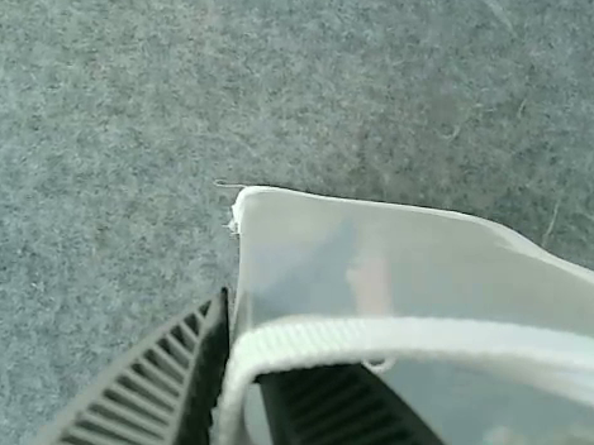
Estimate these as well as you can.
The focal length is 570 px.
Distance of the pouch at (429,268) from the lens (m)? Maybe 0.282 m.
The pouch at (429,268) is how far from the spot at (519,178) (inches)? Just about 3.5 in.
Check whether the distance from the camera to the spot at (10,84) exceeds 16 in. no
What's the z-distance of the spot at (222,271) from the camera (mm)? That's 298 mm.
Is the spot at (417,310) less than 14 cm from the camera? no
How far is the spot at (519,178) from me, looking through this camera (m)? Estimated at 0.326 m.
